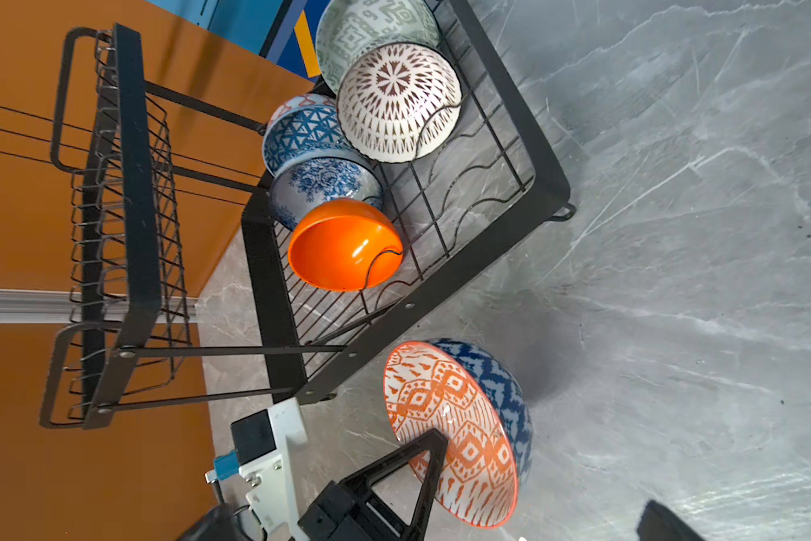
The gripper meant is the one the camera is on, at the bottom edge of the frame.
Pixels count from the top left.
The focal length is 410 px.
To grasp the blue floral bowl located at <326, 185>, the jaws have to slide left.
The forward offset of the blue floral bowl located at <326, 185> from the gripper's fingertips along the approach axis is 36.1 centimeters.
